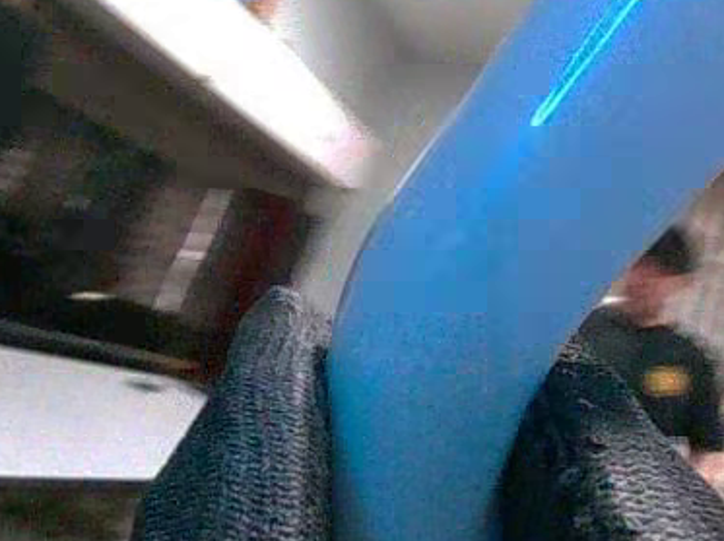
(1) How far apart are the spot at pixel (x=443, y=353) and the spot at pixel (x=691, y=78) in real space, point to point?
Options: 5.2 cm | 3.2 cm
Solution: 3.2 cm
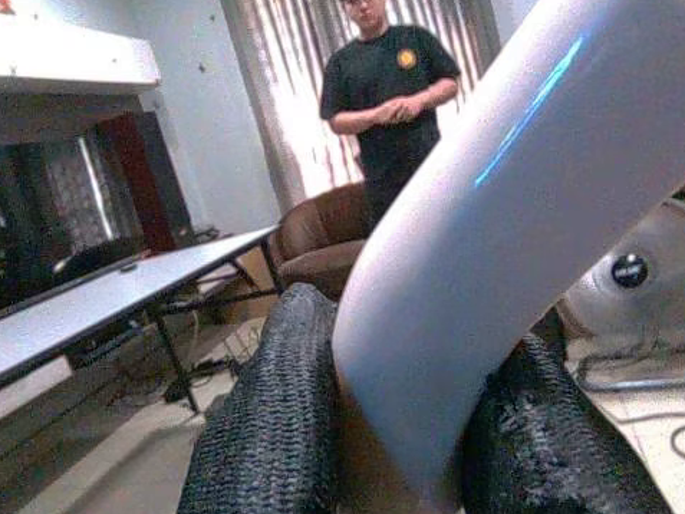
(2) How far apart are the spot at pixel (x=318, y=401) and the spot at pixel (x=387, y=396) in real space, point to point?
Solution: 0.9 cm
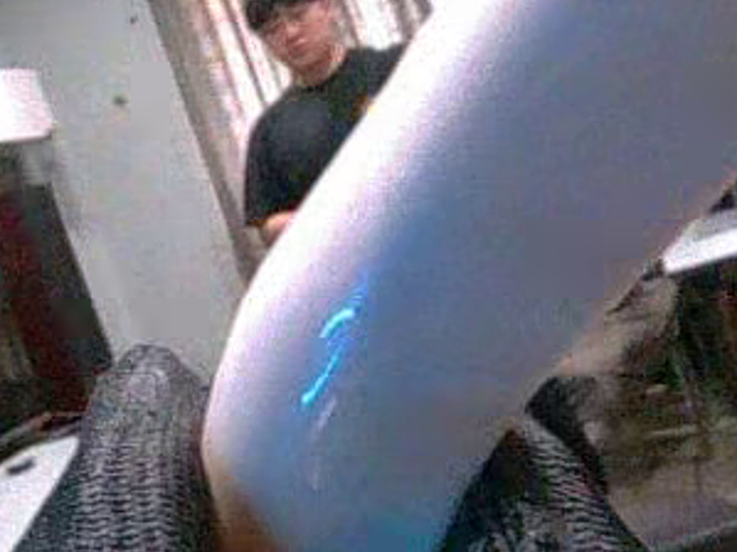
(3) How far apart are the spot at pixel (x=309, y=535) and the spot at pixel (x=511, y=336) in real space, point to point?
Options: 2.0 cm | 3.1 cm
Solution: 2.0 cm
